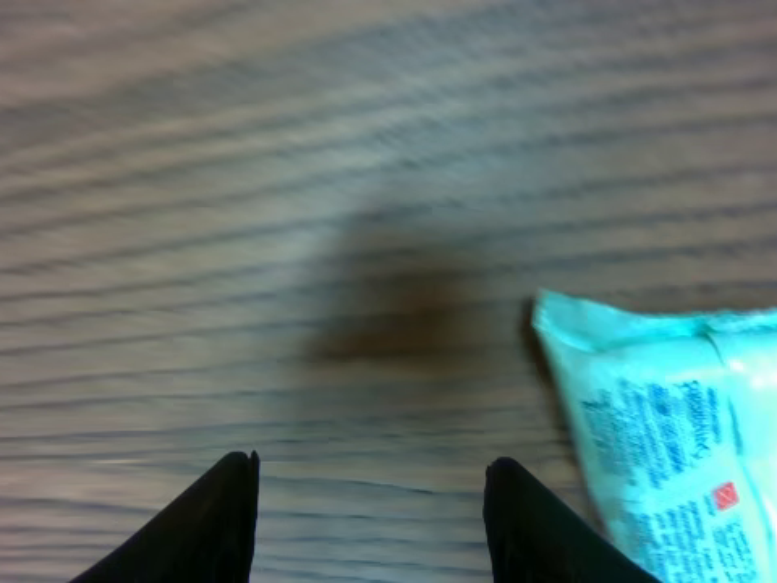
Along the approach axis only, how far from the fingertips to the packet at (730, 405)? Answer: about 2.5 cm
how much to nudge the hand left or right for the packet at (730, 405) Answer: right by 8.0 cm
